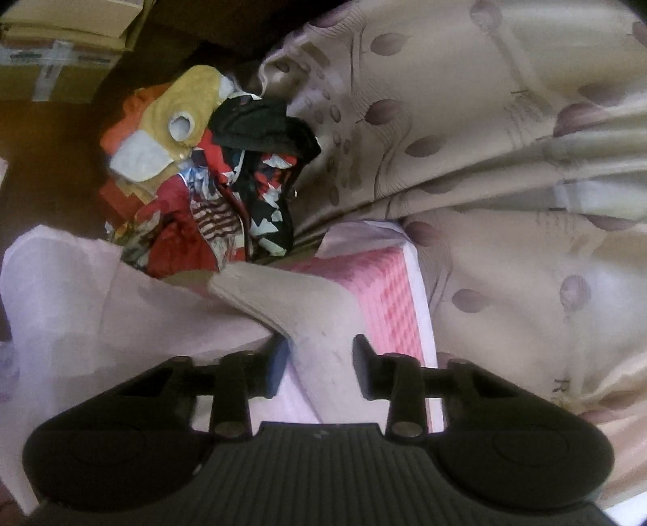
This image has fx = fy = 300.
Query: Report the depth value at the point at [452, 64]. Measure in centimetres. Tell me briefly.
Result: The point at [452, 64] is at a depth of 43.5 centimeters.
Query: Report the depth value at the point at [154, 118]. Measure in centimetres. Tell me briefly.
Result: The point at [154, 118] is at a depth of 46.1 centimeters.
Query: Report the depth value at the point at [378, 184]. Measure in centimetres. Tell me briefly.
Result: The point at [378, 184] is at a depth of 51.4 centimeters.
Query: Report the depth value at the point at [333, 153]. Measure in centimetres. Tell me briefly.
Result: The point at [333, 153] is at a depth of 62.2 centimeters.
Query: Report the depth value at the point at [87, 293]. Measure in centimetres. Tell me briefly.
Result: The point at [87, 293] is at a depth of 13.0 centimeters.
Query: Report the depth value at the point at [517, 135]. Measure in centimetres. Tell me briefly.
Result: The point at [517, 135] is at a depth of 36.9 centimeters.
